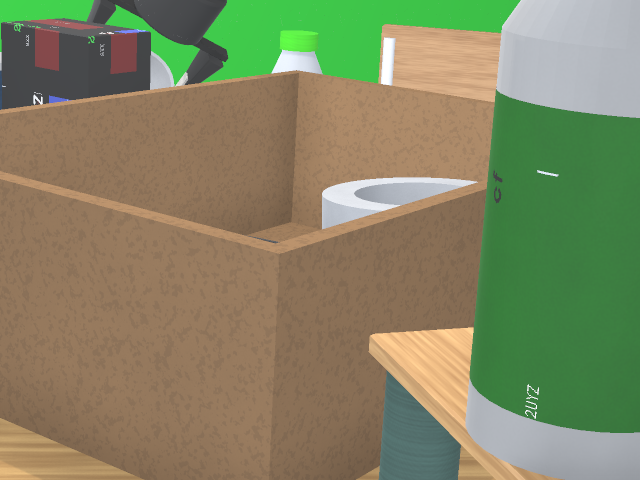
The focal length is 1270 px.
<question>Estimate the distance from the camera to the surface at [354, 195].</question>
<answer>29 in</answer>
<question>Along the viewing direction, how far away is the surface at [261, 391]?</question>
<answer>20 in</answer>
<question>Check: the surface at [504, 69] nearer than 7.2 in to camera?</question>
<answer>no</answer>
